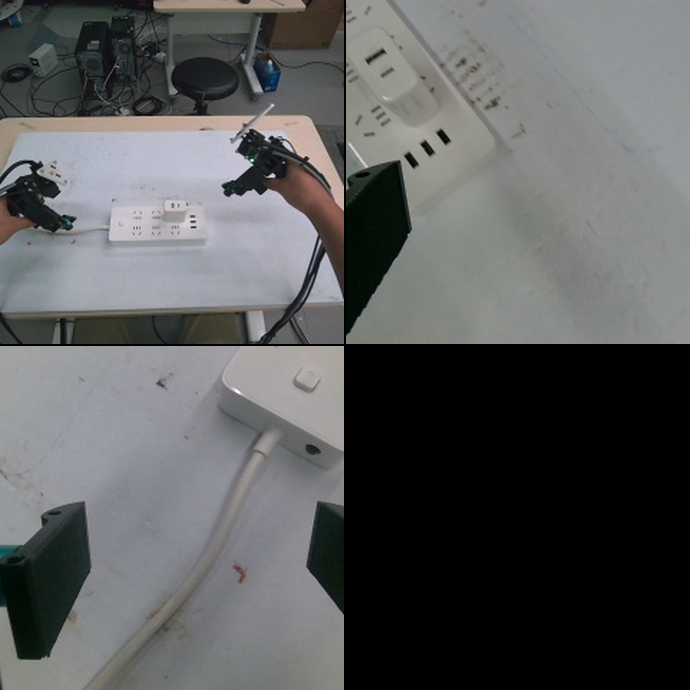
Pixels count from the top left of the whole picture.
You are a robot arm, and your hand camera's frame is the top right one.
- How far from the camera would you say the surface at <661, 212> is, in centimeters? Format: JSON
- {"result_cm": 25.1}
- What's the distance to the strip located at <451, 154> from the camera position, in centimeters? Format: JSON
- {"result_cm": 22.5}
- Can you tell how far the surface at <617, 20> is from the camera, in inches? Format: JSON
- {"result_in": 11.1}
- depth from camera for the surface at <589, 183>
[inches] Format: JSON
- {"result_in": 10.0}
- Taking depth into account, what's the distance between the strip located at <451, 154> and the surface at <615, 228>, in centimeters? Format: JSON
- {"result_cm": 14.1}
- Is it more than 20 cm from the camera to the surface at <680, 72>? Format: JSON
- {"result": true}
